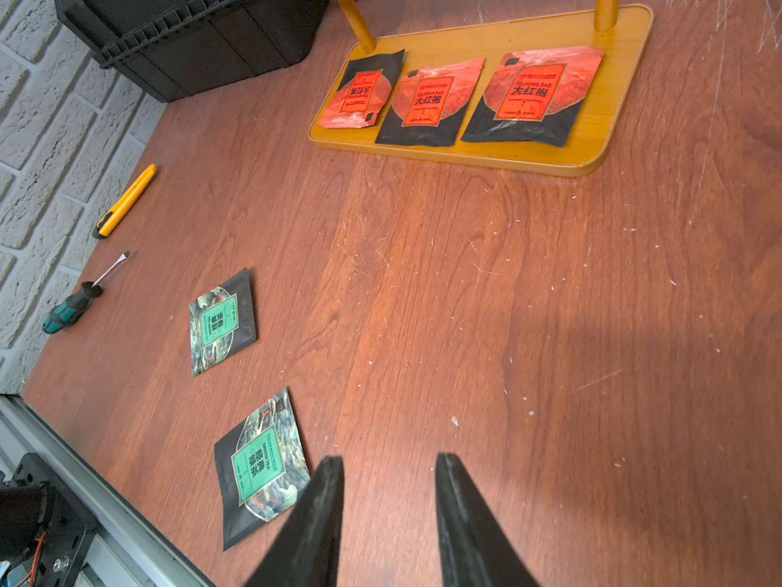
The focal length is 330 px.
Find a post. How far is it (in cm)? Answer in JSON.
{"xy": [363, 31], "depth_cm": 35.9}
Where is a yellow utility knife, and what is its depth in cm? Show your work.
Position in the image: (119, 211)
Endpoints: (95, 238), (154, 164)
Size in the image = √((154 − 95)² + (238 − 164)²) = 95 px
True size ≈ 15.7 cm
Distance from the camera = focal length × true size ÷ size in the image = 330 × 15.7 ÷ 95 = 54.5 cm
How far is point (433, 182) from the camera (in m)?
0.28
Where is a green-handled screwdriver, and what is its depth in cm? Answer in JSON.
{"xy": [63, 316], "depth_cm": 48.9}
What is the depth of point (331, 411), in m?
0.26
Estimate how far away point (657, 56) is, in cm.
23.6
